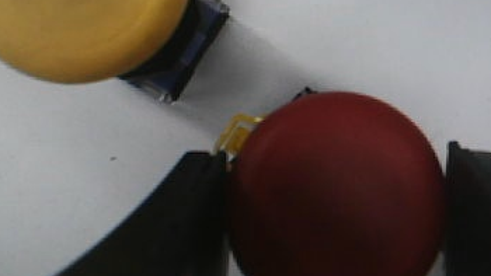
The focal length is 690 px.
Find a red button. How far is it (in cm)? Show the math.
Position in the image: (337, 189)
Edges: (230, 207), (444, 207)
Apparent span = 444 - 230 = 214 px
Real span: about 3.6 cm
Depth = focal length * real span / apparent span = 690 * 3.6 / 214 = 11.6 cm
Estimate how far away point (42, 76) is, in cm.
11.7
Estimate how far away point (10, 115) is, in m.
0.185
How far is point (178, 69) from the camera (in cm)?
16.5
